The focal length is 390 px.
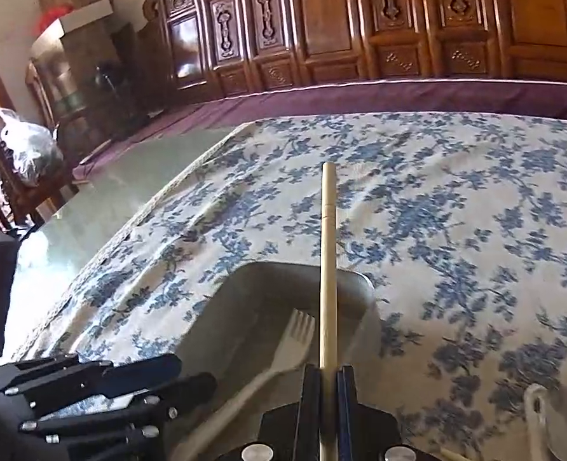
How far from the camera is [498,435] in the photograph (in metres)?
0.186

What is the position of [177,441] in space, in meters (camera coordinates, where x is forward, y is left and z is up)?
(0.247, 0.081, -0.149)

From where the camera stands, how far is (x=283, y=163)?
1.904 ft

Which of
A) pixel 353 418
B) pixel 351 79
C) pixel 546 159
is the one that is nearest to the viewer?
pixel 353 418

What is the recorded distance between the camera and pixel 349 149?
1.814ft

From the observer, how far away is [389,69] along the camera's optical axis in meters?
1.195

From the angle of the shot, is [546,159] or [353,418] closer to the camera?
[353,418]

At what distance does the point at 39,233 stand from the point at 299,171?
0.625 meters

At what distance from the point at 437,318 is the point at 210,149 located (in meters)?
0.553

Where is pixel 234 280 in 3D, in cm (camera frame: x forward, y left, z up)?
(30.6, 3.9, -3.9)

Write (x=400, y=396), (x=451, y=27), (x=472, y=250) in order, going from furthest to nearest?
(x=451, y=27) > (x=472, y=250) > (x=400, y=396)

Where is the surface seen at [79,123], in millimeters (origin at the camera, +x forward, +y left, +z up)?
(1620, 963, 526)

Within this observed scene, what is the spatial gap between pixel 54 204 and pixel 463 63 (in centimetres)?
173.0

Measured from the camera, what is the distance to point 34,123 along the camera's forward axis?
1.750 m

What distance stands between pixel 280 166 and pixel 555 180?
1.218ft

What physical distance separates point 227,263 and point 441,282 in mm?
222

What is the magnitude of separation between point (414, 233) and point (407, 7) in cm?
104.2

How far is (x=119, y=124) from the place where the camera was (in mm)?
1758

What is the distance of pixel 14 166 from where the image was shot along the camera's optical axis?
1604 mm

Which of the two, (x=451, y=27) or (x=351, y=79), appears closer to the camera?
(x=451, y=27)

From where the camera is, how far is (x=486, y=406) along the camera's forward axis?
20.5 centimetres

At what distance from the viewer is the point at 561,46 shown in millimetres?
836
